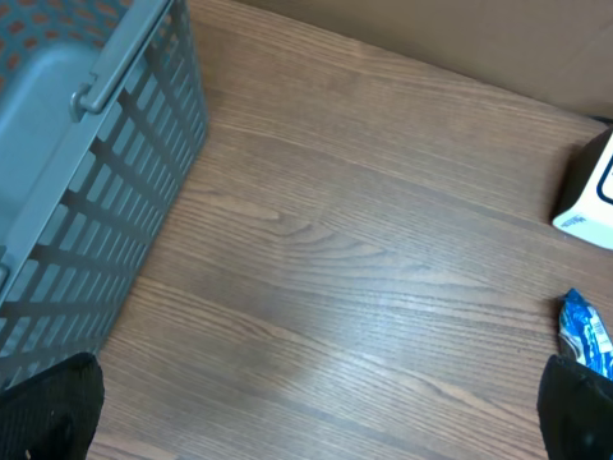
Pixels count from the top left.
**Question:** Tell me the distance from the viewpoint to the spot at [475, 170]. [cm] Tell me briefly.
**Answer:** About 50.7 centimeters from the camera.

**Question:** Checking: how far is the spot at [184, 267] from my camera right now in cm? Tell me briefly.
**Answer:** 47.5 centimeters.

**Question:** How far does the camera sit from the spot at [5, 105] in cm? Tell me briefly.
**Answer:** Looks like 49.3 centimeters.

**Question:** What depth would a depth sensor at the camera report for the spot at [611, 224] in cm? Answer in a sentence.
**Answer:** I'd say 43.5 centimeters.

**Question:** Estimate the distance between the camera and the spot at [176, 248]. [cm] Tell me briefly.
**Answer:** Looks like 48.0 centimeters.

